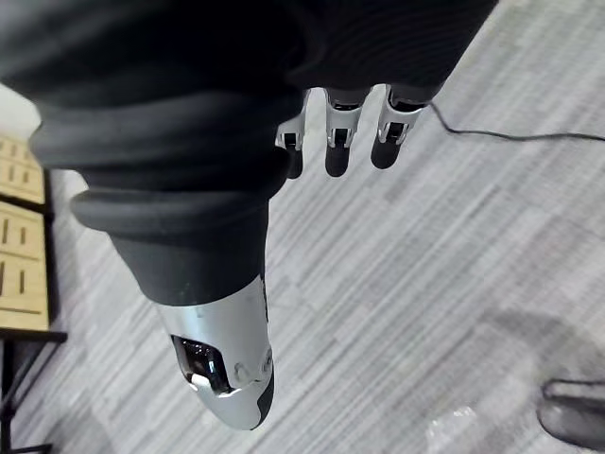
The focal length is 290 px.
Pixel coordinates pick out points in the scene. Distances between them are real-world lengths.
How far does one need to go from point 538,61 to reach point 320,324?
847 millimetres

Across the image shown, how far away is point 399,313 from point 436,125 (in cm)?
52.0

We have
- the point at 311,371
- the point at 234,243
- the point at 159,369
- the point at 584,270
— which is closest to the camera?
the point at 234,243

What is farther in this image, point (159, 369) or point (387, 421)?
point (159, 369)

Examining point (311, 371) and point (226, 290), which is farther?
point (311, 371)

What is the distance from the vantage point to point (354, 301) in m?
0.698

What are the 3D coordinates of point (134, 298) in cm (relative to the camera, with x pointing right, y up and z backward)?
(-72.8, -28.0, -129.5)

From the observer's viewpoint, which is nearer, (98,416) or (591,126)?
(591,126)

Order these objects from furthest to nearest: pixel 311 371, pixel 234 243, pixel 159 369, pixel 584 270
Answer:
1. pixel 159 369
2. pixel 311 371
3. pixel 584 270
4. pixel 234 243

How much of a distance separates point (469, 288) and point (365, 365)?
0.898 feet

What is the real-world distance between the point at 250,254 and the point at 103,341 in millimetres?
1575

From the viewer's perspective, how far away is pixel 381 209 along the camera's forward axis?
2.508 ft

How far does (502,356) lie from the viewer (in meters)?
0.519

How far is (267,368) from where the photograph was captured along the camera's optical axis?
0.446 ft

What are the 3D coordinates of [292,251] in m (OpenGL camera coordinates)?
(-0.007, -0.044, -0.882)

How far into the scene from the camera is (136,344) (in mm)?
1150

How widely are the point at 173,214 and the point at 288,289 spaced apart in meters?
0.784

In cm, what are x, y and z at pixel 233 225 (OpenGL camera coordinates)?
(-1.4, 0.2, -6.3)

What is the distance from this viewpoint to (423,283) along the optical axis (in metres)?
0.636

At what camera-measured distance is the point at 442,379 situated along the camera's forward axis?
54.9cm

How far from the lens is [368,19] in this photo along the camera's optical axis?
5.0 centimetres

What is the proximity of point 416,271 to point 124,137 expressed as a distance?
2.249 ft

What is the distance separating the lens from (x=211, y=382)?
0.311 ft
